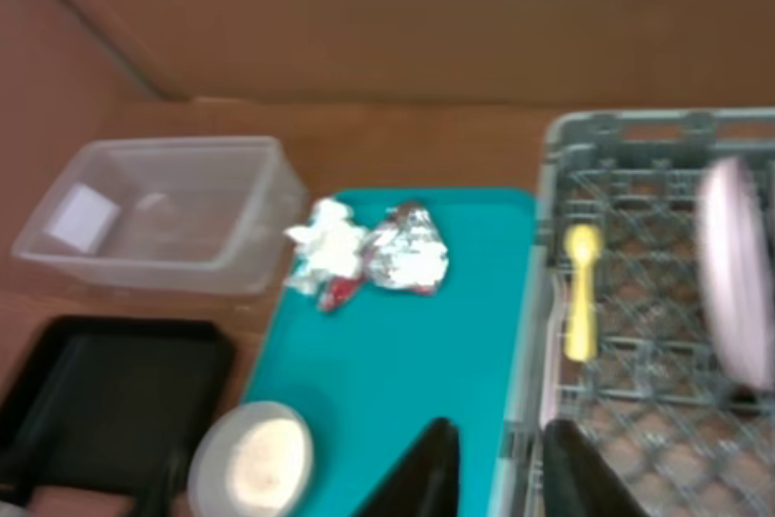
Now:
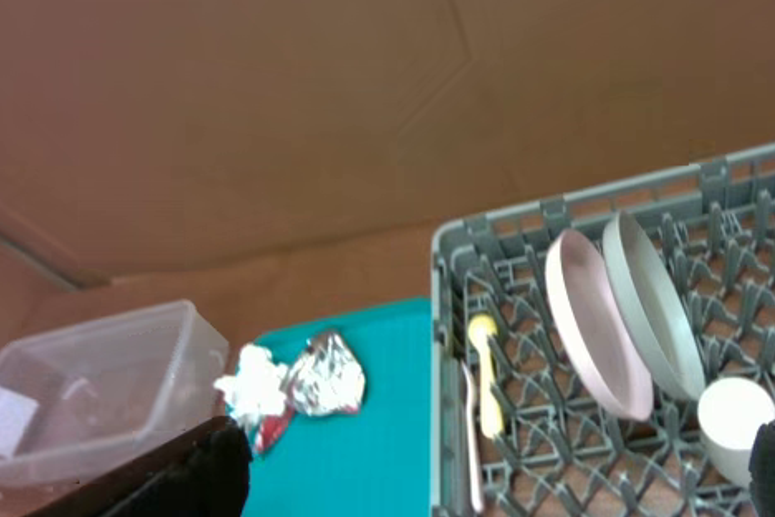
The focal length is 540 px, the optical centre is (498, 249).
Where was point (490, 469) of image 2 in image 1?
[565, 391]
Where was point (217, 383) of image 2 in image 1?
[290, 231]
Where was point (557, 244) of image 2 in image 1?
[724, 168]
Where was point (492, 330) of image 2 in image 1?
[597, 244]
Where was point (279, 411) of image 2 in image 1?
[348, 274]
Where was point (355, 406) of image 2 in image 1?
[431, 288]
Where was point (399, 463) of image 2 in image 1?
[467, 357]
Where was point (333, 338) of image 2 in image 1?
[419, 212]
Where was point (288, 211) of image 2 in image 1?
[389, 61]
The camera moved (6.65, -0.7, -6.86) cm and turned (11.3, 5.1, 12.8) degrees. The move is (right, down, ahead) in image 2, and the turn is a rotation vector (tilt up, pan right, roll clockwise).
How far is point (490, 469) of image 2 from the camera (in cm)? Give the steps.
Match in image 1: (565, 391)
Lens distortion: small
Without the rotation = (565, 391) rotated by (-11.3, -5.1, -12.8) degrees = (564, 495)
Shift in x = 564 − 490 = 74 px
Pixels from centre = 564 − 498 = 66 px
Depth = (focal length × move right − pixels from centre × move ahead) ÷ shift = (540 × 6.65 − 66 × (-6.86)) ÷ 74 = (3591 − (-452.76)) ÷ 74 = 4043.76 ÷ 74 = 54.6 cm
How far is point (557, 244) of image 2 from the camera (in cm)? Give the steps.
Match in image 1: (724, 168)
Lens distortion: small
Without the rotation = (724, 168) rotated by (-11.3, -5.1, -12.8) degrees = (656, 235)
Shift in x = 656 − 557 = 99 px
Pixels from centre = 656 − 498 = 158 px
Depth = (focal length × move right − pixels from centre × move ahead) ÷ shift = (540 × 6.65 − 158 × (-6.86)) ÷ 99 = (3591 − (-1083.88)) ÷ 99 = 4674.88 ÷ 99 = 47.2 cm
